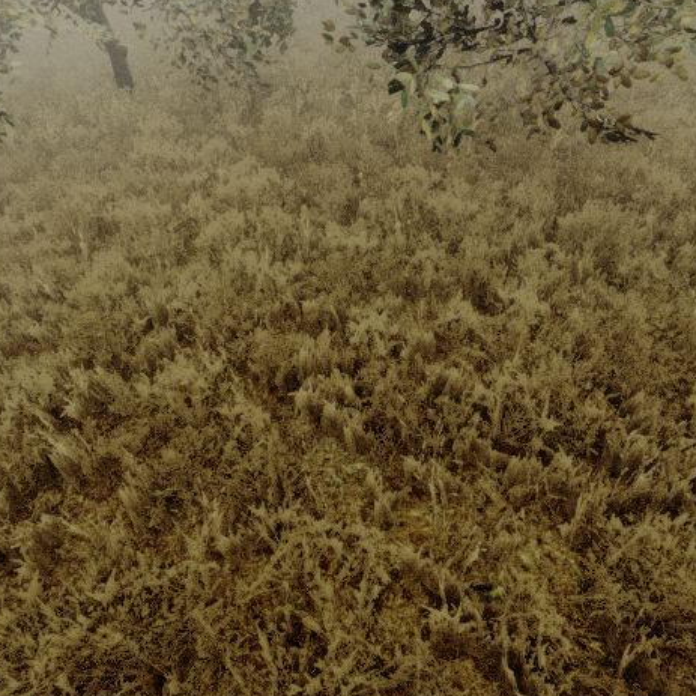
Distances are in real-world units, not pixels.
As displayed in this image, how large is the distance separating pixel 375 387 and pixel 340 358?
61 cm

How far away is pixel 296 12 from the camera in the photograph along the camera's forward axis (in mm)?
16702

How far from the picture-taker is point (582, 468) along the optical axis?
333 cm

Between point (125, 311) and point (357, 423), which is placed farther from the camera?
point (125, 311)

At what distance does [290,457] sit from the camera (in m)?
3.17

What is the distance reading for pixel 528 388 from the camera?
11.1 ft

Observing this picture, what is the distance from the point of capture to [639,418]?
3471mm

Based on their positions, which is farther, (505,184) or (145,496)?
(505,184)

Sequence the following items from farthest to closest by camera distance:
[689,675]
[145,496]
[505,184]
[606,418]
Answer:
[505,184], [606,418], [145,496], [689,675]

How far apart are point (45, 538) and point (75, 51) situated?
688 inches

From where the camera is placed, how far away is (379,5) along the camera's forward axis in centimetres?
563

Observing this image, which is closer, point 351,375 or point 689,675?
point 689,675

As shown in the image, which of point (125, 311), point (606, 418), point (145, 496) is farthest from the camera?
point (125, 311)

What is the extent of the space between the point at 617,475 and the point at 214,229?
4.26 meters

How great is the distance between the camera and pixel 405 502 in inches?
130

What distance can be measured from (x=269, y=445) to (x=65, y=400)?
2.03 metres

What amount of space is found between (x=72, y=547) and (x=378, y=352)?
8.61ft

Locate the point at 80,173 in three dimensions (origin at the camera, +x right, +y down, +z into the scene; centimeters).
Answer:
(-400, -260, 682)

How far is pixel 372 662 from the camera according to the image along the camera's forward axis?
93.3 inches

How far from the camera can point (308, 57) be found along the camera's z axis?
11.0m

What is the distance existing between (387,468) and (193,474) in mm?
1405

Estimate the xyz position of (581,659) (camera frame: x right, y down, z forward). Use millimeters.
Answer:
(1194, 1604, 2641)

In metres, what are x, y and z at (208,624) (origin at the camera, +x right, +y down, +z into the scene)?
(-0.67, 1.30, 2.27)
